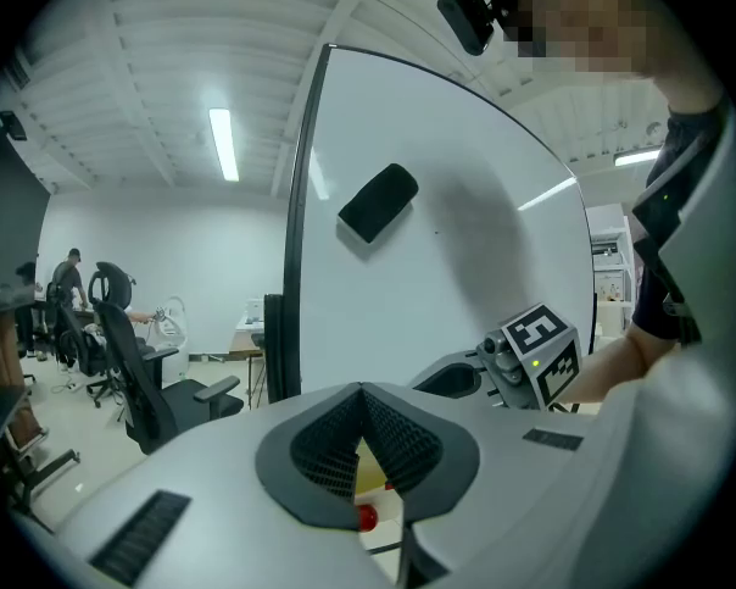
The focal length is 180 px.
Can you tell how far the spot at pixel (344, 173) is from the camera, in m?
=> 0.223 m
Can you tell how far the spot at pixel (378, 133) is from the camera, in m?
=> 0.235 m
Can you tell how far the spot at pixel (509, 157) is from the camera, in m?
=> 0.338 m
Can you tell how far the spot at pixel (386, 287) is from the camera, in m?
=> 0.244 m
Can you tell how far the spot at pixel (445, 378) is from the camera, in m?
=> 0.209 m
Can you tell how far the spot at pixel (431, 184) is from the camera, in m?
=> 0.263 m
